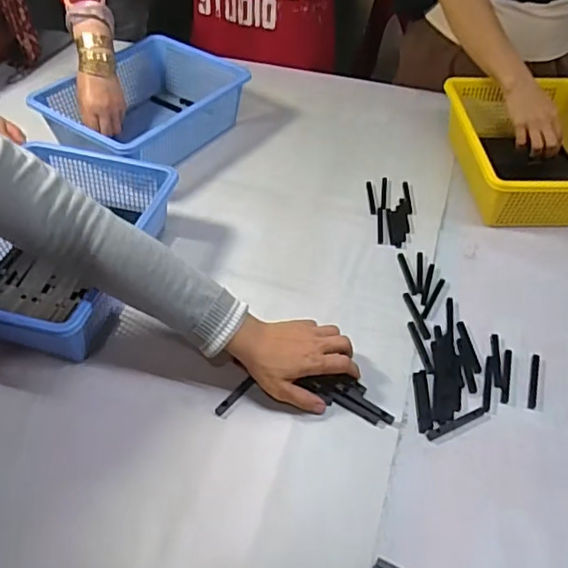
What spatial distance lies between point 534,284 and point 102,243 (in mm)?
585

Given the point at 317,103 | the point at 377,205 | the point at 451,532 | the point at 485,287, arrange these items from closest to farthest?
the point at 451,532, the point at 485,287, the point at 377,205, the point at 317,103

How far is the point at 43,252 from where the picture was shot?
0.567 meters

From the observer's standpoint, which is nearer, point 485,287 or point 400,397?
point 400,397

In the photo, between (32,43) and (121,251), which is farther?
(32,43)

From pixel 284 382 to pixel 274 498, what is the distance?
122mm

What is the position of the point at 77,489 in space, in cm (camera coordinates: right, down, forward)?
(-21.4, 21.2, 57.3)

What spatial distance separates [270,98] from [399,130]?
0.274m

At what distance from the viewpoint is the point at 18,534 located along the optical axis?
54.0 cm

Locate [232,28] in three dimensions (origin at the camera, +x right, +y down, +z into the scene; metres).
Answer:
(-0.111, -0.549, 1.190)

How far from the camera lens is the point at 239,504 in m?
0.560

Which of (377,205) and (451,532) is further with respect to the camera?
(377,205)

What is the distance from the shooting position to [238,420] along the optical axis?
2.050 feet

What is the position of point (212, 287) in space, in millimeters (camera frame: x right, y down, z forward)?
(-79, 4, 611)

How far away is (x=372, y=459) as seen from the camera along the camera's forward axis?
60.0cm

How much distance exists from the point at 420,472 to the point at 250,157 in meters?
0.620

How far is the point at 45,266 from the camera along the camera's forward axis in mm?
766

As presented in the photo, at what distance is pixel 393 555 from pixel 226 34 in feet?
3.507

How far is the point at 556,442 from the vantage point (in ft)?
2.025

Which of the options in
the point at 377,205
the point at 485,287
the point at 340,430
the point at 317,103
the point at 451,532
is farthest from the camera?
the point at 317,103

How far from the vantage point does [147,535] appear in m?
0.537

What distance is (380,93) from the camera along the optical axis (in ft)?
3.777

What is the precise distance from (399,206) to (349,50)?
0.508 meters
